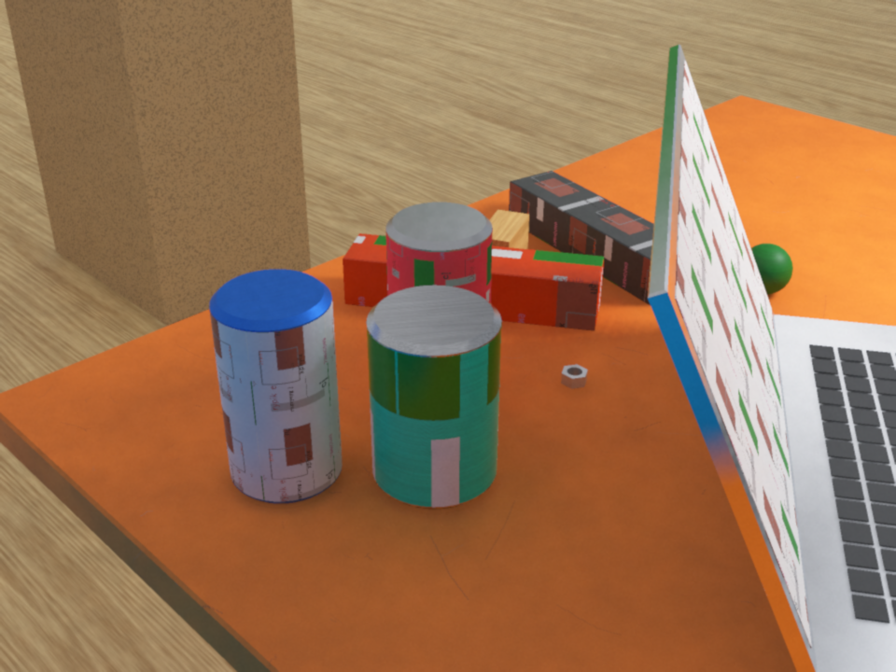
Between the ball at (773, 266) and the spot at pixel (376, 555), the one that comes first in depth is the spot at pixel (376, 555).
The range from the camera to the nut at (574, 376) is 72 cm.
From where the picture was taken, the can at (278, 384) is about 57 cm away.
In camera coordinates, the spot at pixel (480, 325) has a depth of 58 cm.
The distance from the camera to the box at (587, 227) is 86 cm.
Along the camera's viewing axis, the spot at pixel (239, 283) is 59 cm out.
The direct distance between the spot at pixel (480, 325) and the nut at (574, 376) works out to 16 cm.
The ball at (773, 266) lies at a distance from the spot at pixel (249, 273) of about 41 cm.
